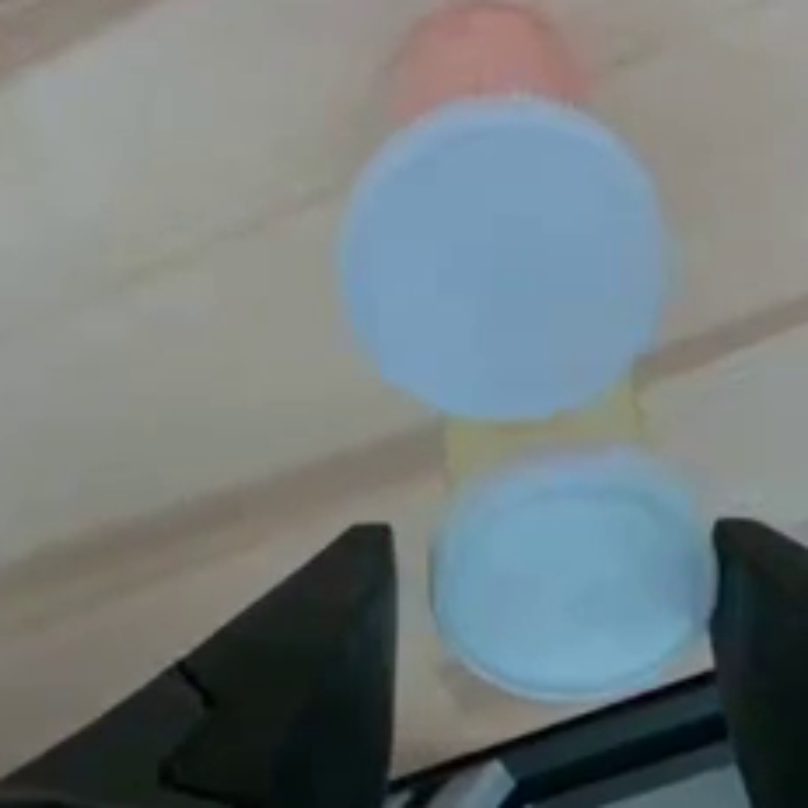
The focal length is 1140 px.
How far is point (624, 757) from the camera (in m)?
0.192
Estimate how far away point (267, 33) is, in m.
0.138
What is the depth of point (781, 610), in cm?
8.7
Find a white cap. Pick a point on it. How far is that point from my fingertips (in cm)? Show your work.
Where the fingertips would meet: at (553, 576), depth ~ 11.0 cm
White cap: at (571, 561), depth ~ 9.9 cm
Forward = object depth - fingertip depth = 9.9 - 11.0 = -1.1 cm
Right of the fingertips ~ 0.1 cm
Down from the fingertips ~ -0.3 cm
Total distance = sqrt(forward**2 + right**2 + down**2) = sqrt((-1.1)**2 + 0.1**2 + (-0.3)**2) = 1.1 cm
